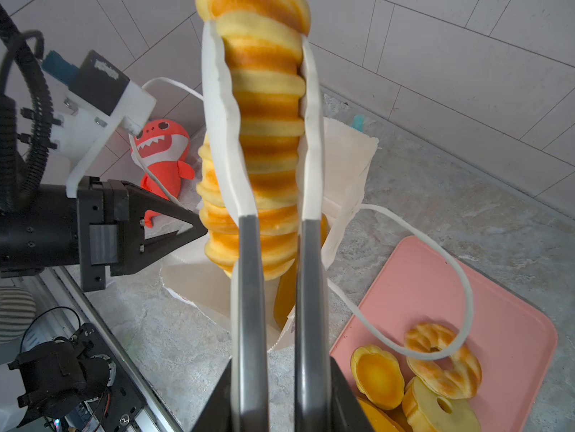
Which is more close to camera, point [243, 402] or point [542, 139]?
point [243, 402]
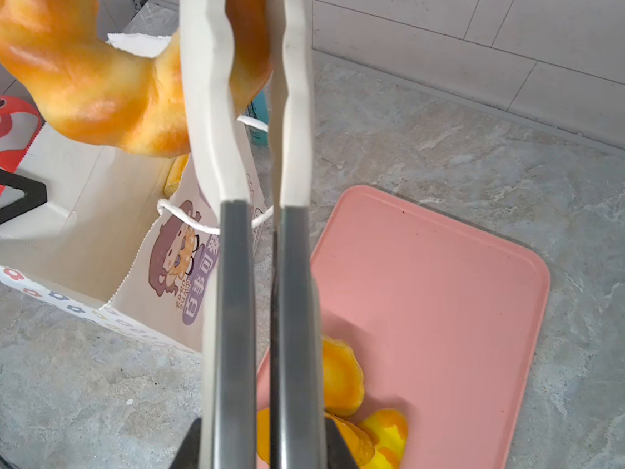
Which is more close to camera, point [174, 430] or point [396, 55]?
point [174, 430]
